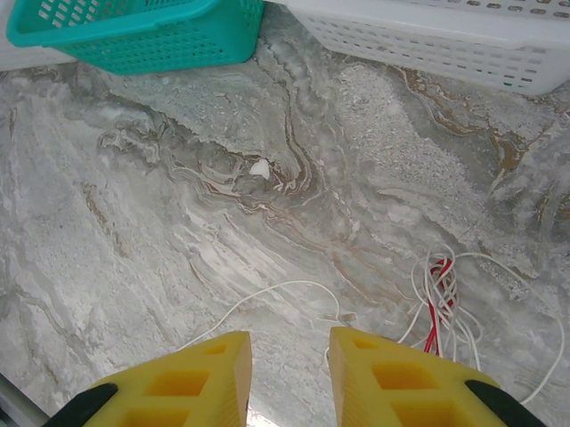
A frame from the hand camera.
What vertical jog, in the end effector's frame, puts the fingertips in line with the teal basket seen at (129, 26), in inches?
You'd move 3.6 in up.
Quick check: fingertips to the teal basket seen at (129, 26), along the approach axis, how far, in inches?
9.7 in from the fingertips.
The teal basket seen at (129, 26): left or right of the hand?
Confirmed: left.
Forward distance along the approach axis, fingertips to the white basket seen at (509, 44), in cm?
11.9 cm or so.
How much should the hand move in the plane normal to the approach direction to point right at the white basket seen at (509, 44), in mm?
Move 110 mm right and 75 mm up.
